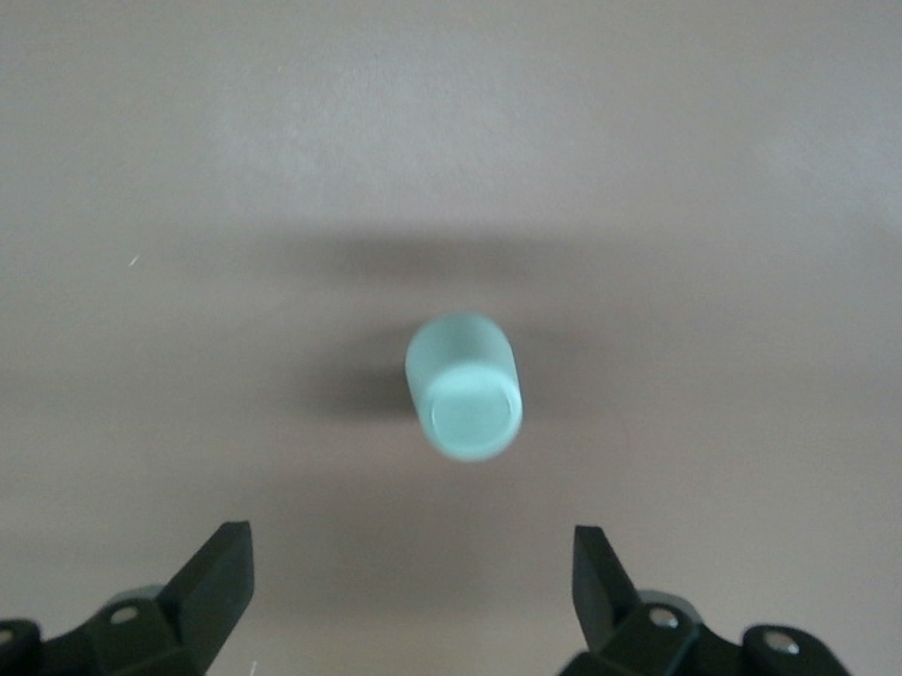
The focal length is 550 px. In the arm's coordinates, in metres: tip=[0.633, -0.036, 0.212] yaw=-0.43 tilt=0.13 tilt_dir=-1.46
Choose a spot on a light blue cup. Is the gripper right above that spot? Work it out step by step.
Light blue cup: at (461, 369)
Where the gripper would land: (414, 378)
Offset right in the image ≈ 0.026 m
Offset up in the image ≈ 0.013 m
Image right, in the arm's axes = (cos(yaw), sin(yaw)) = (cos(-0.43), sin(-0.43)) = (0.909, -0.417)
Image up, in the arm's axes = (-sin(yaw), cos(yaw)) = (0.417, 0.909)
Move = offset right × image right + offset up × image up = 0.026 × (0.909, -0.417) + 0.013 × (0.417, 0.909) = (0.029, 0.001) m
Target = tip + move = (0.633, -0.036) + (0.029, 0.001) = (0.662, -0.035) m
Length of the move = √(0.029² + 0.001²) = 0.029 m
Lined up (within 0.02 m)? 0.029 ≥ 0.02, so no
